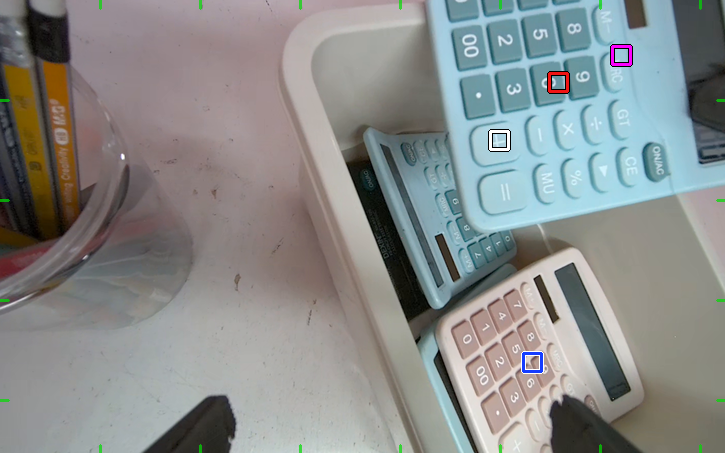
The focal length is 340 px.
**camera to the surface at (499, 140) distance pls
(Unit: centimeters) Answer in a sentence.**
The z-distance from the camera to the surface at (499, 140) is 15.9 cm.

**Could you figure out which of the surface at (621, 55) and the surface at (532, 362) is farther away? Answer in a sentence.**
For the surface at (621, 55) versus the surface at (532, 362), the deeper object is the surface at (532, 362).

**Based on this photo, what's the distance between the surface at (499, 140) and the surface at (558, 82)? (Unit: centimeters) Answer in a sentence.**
Going straight from the surface at (499, 140) to the surface at (558, 82) covers 4.0 cm.

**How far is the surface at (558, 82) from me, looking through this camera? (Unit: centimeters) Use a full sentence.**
The distance between the camera and the surface at (558, 82) comes out to 15.9 cm.

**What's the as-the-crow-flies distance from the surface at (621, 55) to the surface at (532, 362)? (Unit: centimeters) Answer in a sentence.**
From the surface at (621, 55) to the surface at (532, 362) it is 17.5 cm.

